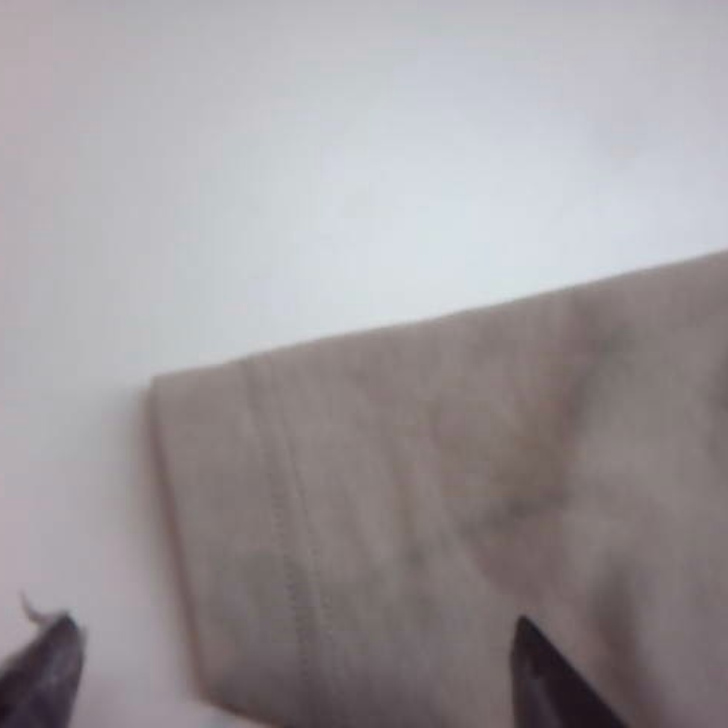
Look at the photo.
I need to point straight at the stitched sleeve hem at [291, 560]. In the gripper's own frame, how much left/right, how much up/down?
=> 0.006 meters left, 0.032 meters down
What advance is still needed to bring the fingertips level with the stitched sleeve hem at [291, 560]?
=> 0.048 meters
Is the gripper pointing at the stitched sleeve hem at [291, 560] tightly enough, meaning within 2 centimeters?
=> nope
